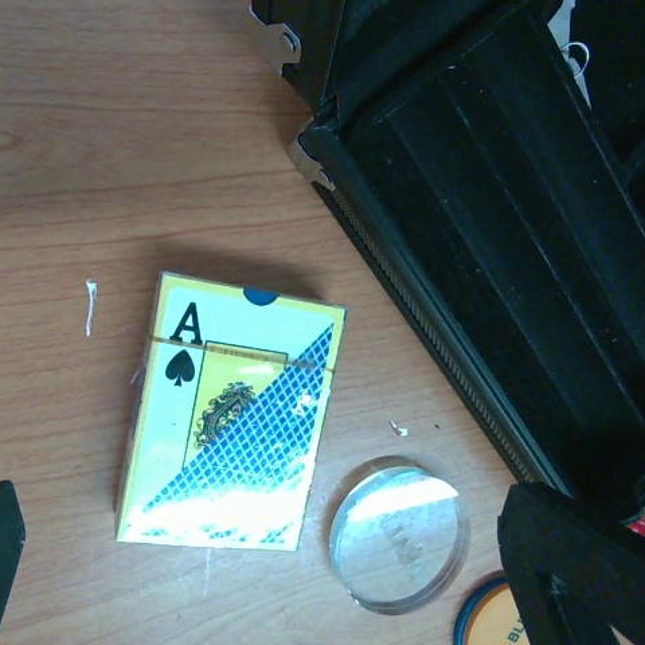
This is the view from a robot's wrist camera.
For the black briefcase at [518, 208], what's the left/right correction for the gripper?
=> 10.1 cm right to line up with the black briefcase at [518, 208].
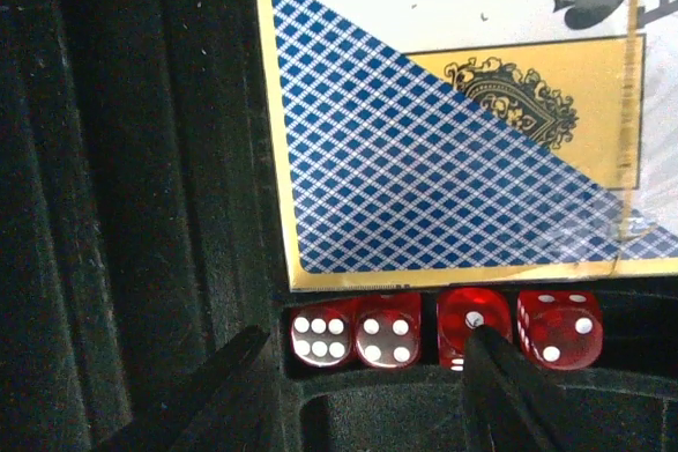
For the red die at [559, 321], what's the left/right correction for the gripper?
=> 4.4 cm right to line up with the red die at [559, 321].
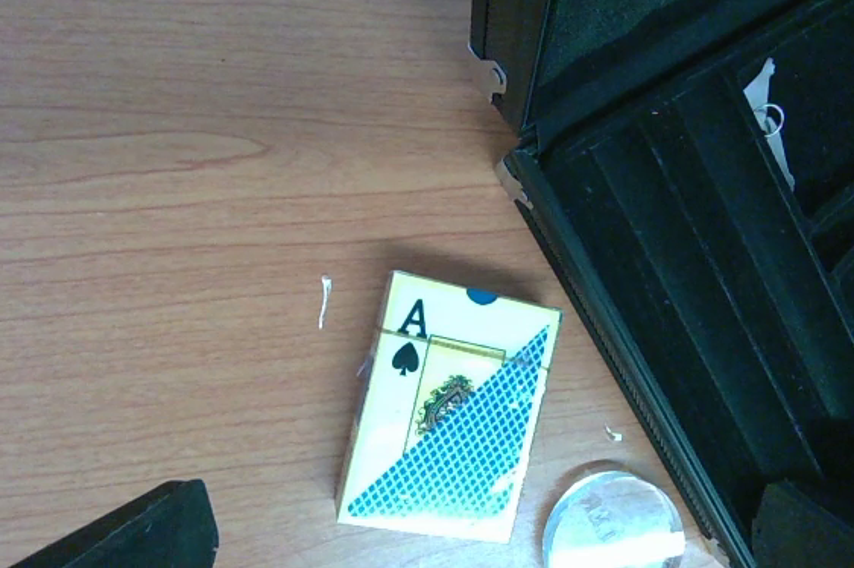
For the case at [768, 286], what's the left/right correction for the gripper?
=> 12.1 cm right to line up with the case at [768, 286].
